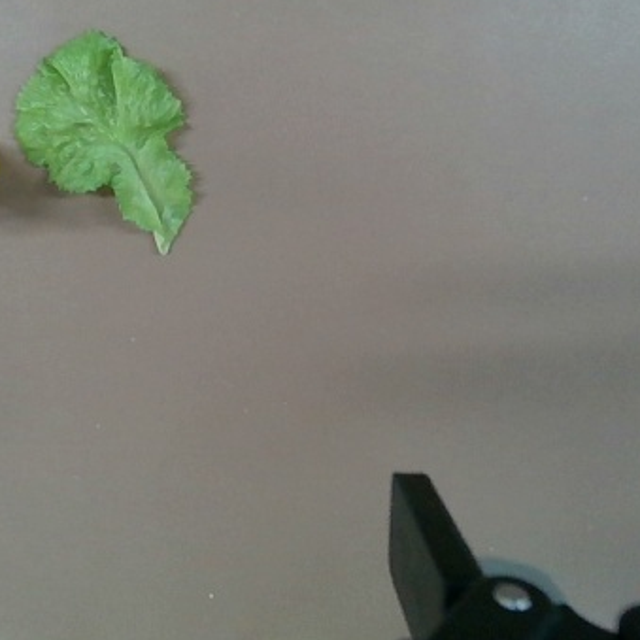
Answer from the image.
Q: The green lettuce leaf is on the left or the right of the end effector?
A: left
Q: Along the approach vector, what's the offset from the TCP to the green lettuce leaf?
A: 393 millimeters
Q: Measure how far the green lettuce leaf sits above or below the gripper's centerline in the wrist view.
A: 98 millimeters up
